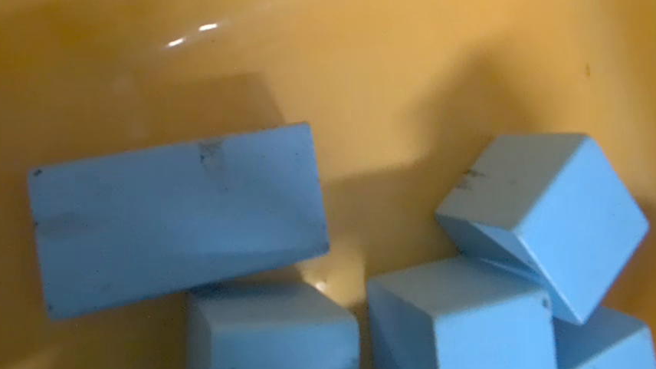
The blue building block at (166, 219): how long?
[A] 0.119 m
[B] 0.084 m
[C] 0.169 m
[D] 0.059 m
[D]

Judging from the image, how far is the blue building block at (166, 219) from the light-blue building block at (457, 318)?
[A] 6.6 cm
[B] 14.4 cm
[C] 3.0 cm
[A]

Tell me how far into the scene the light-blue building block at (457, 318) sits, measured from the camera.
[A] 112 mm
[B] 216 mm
[A]

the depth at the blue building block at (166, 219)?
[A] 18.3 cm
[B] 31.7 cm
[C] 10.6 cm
[C]

